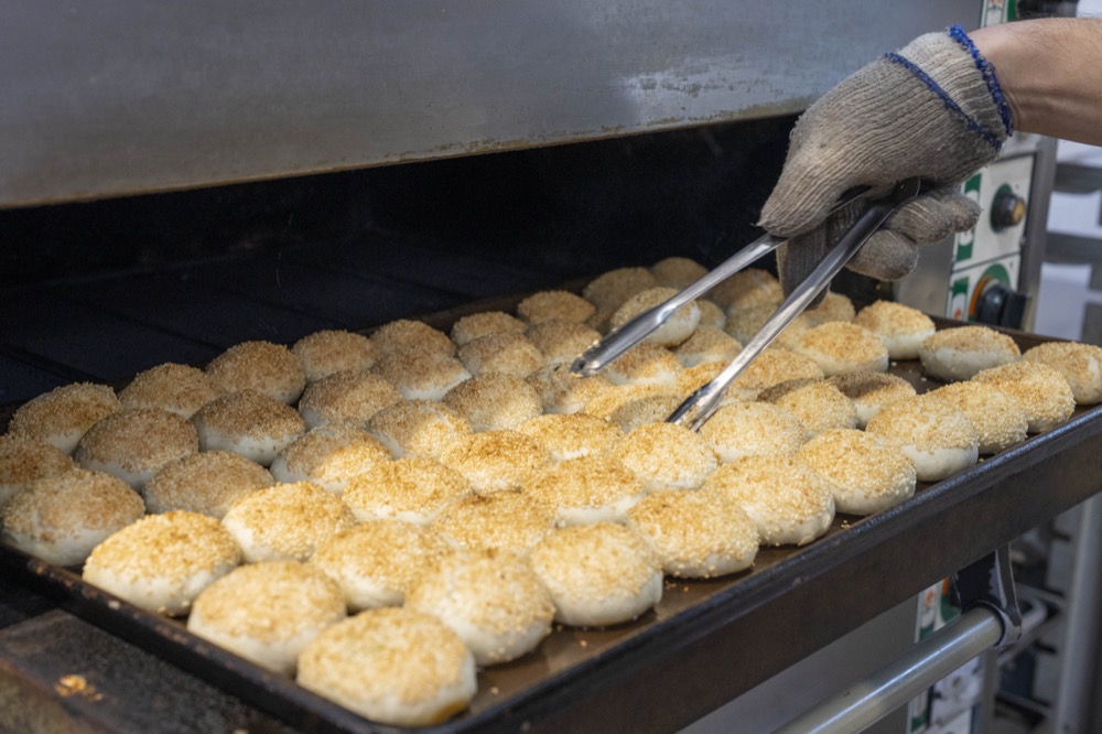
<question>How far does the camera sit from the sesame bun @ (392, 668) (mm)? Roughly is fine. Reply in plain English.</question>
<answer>The sesame bun @ (392, 668) appears at a camera distance of 730 mm.</answer>
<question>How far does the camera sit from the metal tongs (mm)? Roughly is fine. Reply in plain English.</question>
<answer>The metal tongs appear at a camera distance of 975 mm.</answer>
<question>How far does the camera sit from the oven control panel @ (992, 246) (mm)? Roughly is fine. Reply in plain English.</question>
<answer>The oven control panel @ (992, 246) appears at a camera distance of 1274 mm.</answer>
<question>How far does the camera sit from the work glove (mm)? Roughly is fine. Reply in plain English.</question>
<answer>The work glove appears at a camera distance of 1018 mm.</answer>
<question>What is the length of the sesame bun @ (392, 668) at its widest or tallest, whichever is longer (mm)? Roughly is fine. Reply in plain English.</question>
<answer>In the real world, the longest dimension of the sesame bun @ (392, 668) is about 77 mm.</answer>
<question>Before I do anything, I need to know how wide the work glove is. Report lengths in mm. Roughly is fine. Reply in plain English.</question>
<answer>From the image, the width of the work glove is estimated at 118 mm.</answer>
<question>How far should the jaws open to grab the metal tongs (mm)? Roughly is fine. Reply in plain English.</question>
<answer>Edge to edge, the metal tongs span 53 mm.</answer>
